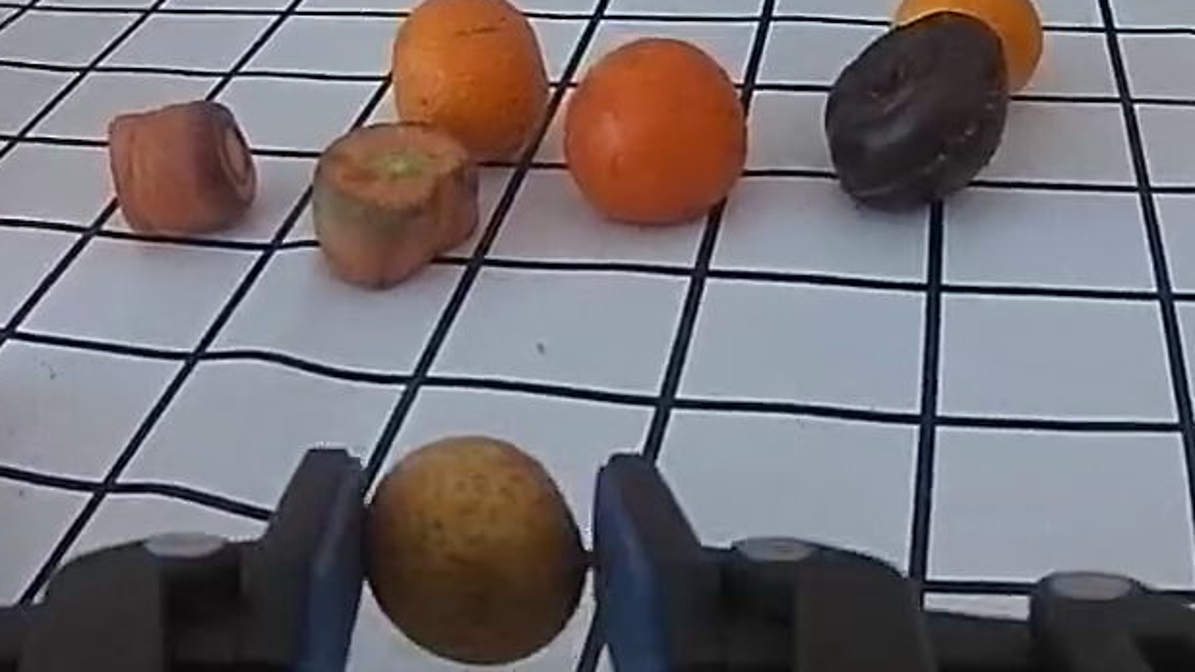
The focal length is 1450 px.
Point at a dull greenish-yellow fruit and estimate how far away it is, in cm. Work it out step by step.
Pixel: (481, 545)
Endpoints: (476, 436), (476, 667)
Span in pixels = 667 - 436 = 231 px
Actual span ~ 2.1 cm
Depth = focal length * actual span / span in pixels = 1450 * 2.1 / 231 = 13.2 cm
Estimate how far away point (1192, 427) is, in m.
0.227
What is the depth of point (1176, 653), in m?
0.079
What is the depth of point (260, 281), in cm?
30.4
